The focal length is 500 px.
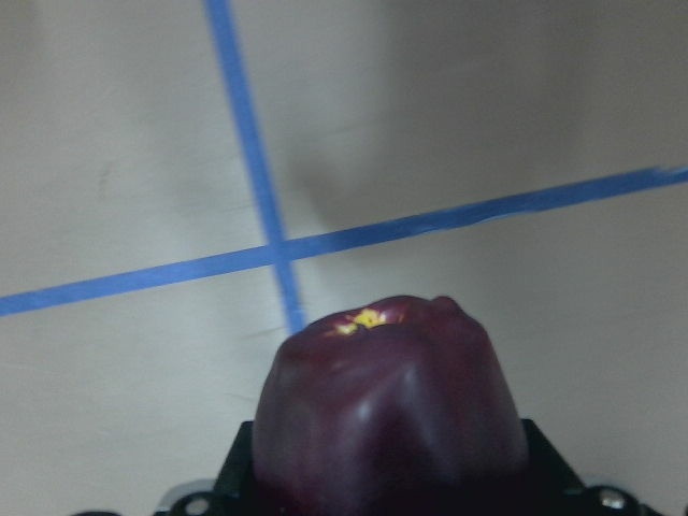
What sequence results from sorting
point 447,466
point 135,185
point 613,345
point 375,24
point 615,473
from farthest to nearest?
1. point 615,473
2. point 613,345
3. point 135,185
4. point 375,24
5. point 447,466

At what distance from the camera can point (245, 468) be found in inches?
4.86

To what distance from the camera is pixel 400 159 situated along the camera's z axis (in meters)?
0.22

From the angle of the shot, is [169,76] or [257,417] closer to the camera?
[257,417]

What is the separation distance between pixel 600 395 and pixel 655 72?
6.31 inches

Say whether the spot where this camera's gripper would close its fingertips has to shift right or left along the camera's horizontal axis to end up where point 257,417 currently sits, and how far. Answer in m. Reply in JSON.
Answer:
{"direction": "left", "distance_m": 0.041}

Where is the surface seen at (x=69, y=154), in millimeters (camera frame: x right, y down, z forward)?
(-123, -47, 220)

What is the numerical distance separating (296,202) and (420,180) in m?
0.06

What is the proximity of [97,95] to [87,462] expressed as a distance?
0.655ft

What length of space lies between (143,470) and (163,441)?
0.03 m

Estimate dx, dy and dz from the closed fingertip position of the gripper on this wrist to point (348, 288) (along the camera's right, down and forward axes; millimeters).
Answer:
(-11, -43, 83)

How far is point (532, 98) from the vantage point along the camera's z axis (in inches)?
8.34

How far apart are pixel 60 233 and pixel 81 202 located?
19 millimetres

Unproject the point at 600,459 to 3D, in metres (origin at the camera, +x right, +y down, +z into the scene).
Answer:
(0.142, 0.112, 0.279)

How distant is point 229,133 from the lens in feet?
0.71

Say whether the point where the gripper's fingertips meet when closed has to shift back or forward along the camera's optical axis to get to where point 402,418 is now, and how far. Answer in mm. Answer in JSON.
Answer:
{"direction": "back", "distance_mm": 29}

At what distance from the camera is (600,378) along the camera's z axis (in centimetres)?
26.0

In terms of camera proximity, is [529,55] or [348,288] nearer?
[529,55]

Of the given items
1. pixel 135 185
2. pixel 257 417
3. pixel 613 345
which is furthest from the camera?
pixel 613 345

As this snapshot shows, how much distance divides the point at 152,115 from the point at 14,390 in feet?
0.55

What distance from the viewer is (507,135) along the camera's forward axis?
0.22 m

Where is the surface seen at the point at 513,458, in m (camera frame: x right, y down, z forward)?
(0.045, 0.053, 0.133)

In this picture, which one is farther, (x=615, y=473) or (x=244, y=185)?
(x=615, y=473)

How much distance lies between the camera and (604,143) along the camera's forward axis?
0.22m

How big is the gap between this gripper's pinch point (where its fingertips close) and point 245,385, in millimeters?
122

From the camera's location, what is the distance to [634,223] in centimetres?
23.1

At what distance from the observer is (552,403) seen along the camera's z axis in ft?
0.87
